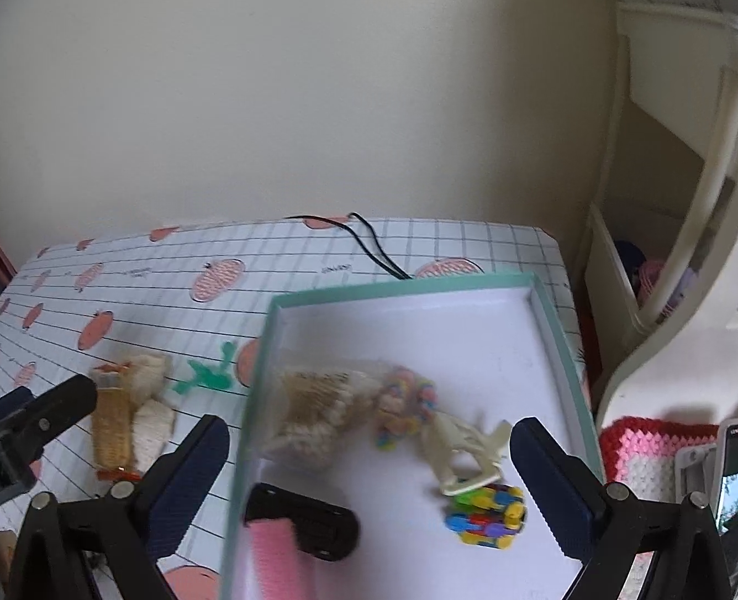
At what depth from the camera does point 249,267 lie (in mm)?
369

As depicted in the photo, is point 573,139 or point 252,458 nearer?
point 252,458

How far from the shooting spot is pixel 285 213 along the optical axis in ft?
1.675

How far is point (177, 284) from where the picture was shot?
1.219 feet

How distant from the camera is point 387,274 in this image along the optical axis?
330mm

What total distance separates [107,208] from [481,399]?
784mm

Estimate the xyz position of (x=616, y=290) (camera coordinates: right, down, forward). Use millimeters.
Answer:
(258, -14, 286)

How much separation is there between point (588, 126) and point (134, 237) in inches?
27.59

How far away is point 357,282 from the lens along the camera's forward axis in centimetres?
32.8

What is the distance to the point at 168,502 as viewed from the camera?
0.196 ft

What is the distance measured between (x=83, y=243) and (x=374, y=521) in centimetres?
77.5

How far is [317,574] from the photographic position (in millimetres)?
156

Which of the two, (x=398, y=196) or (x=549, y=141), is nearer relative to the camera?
(x=549, y=141)

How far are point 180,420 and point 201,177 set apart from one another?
1.310 ft

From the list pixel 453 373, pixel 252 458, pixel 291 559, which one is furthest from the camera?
pixel 453 373

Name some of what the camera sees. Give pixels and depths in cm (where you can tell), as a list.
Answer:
- red-and-white crocheted mat [637, 454]: 17.4 cm
- teal-rimmed white box [554, 327]: 22.7 cm
- coloured block toy [485, 515]: 14.4 cm
- wrapped cracker pack [112, 426]: 19.7 cm
- pastel bracelet [405, 404]
- pink roller [278, 575]: 12.8 cm

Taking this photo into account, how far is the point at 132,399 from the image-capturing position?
0.229m

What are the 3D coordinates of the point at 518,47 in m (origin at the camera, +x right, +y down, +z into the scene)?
(0.162, -0.278, 0.268)
